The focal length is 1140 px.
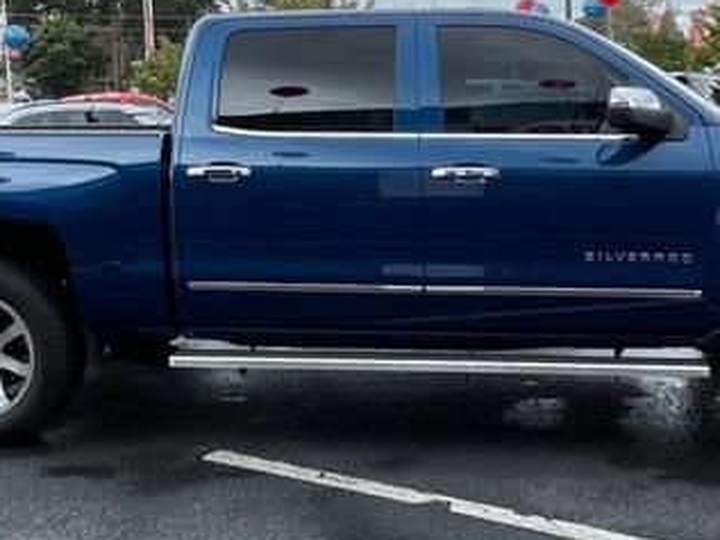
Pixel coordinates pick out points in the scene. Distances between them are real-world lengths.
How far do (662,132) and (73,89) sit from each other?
6574 cm

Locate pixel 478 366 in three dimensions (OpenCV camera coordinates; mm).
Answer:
(502, 406, 4848)

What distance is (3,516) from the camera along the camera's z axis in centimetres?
457

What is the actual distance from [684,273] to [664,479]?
852 millimetres

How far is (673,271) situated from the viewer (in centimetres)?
475

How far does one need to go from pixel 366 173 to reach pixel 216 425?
5.32 ft

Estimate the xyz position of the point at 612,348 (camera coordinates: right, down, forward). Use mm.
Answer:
(1110, 343, 5008)

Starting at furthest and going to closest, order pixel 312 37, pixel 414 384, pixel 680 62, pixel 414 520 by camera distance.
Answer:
1. pixel 680 62
2. pixel 414 384
3. pixel 312 37
4. pixel 414 520

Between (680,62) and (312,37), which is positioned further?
(680,62)

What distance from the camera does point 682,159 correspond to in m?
4.67

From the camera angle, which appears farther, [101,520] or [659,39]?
[659,39]

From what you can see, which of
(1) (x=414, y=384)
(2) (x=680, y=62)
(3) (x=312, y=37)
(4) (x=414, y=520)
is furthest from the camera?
(2) (x=680, y=62)

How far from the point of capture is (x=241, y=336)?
5.25 m

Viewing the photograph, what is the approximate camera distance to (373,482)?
4.76m

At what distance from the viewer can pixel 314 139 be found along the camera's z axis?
4.93 m

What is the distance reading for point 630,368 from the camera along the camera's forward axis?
4773 mm

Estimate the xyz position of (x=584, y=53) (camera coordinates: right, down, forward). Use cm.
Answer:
(98, -94, 486)

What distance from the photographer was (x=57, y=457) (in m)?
5.30

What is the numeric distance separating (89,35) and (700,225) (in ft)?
238

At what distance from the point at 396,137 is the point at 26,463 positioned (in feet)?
7.21

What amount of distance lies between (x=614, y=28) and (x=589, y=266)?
62.7 meters

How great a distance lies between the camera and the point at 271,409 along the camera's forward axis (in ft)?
19.5
